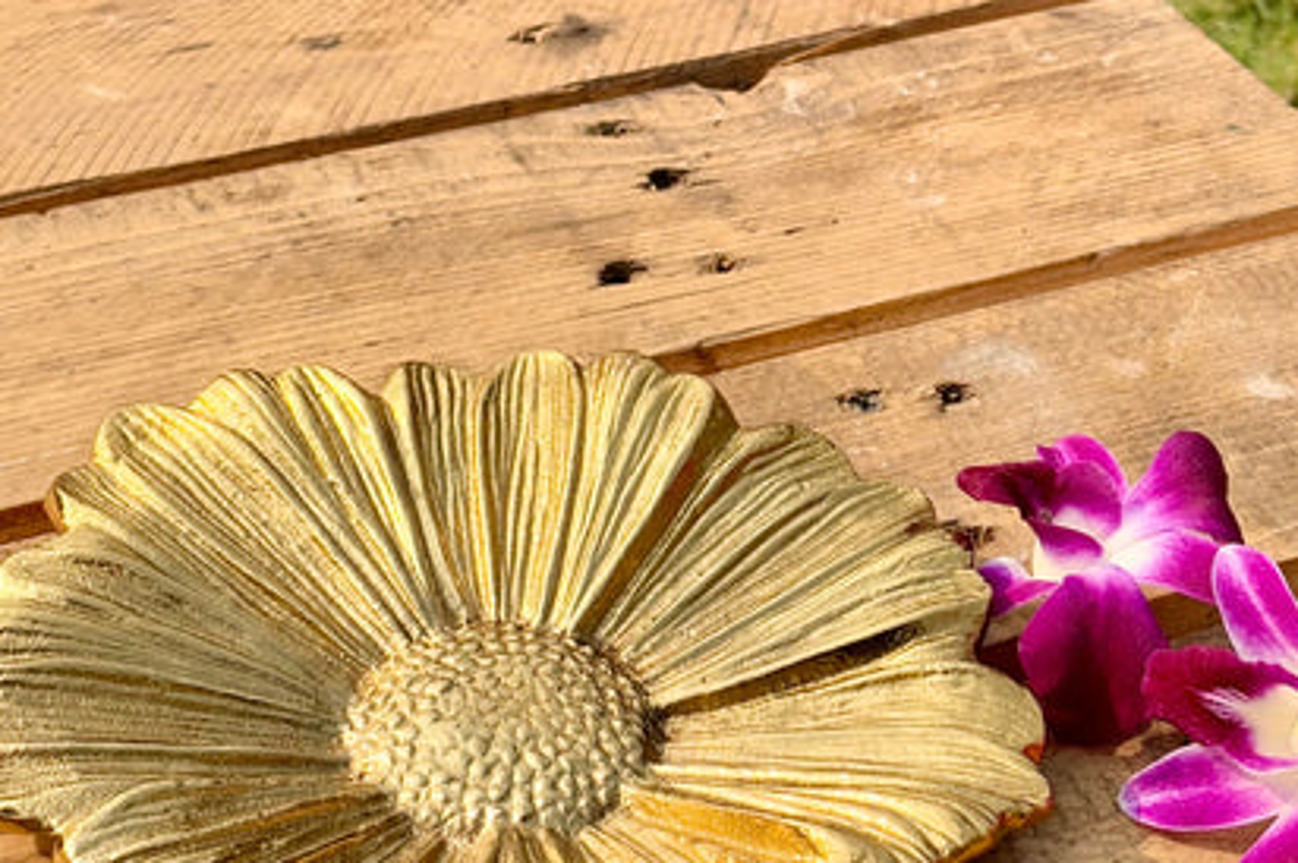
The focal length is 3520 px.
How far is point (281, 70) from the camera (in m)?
0.76
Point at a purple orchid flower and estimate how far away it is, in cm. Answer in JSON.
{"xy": [1104, 568], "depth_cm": 57.9}
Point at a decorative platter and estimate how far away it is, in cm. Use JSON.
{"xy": [489, 713], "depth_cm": 55.8}
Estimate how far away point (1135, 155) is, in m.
0.73
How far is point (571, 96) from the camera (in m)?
0.75
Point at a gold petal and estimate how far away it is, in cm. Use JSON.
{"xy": [874, 760], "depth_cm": 55.3}
